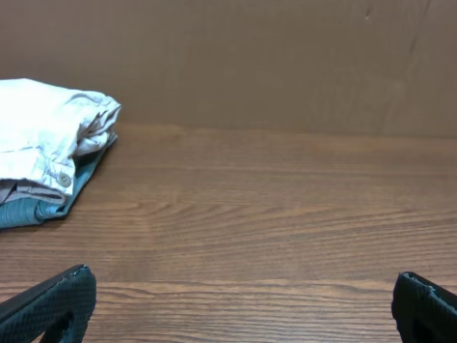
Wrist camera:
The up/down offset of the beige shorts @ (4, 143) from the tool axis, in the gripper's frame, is 4 centimetres down.
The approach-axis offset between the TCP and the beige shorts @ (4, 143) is 23 centimetres.
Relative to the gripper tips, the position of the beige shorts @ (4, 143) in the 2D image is higher.
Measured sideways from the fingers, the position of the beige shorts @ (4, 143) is 25 centimetres to the left.
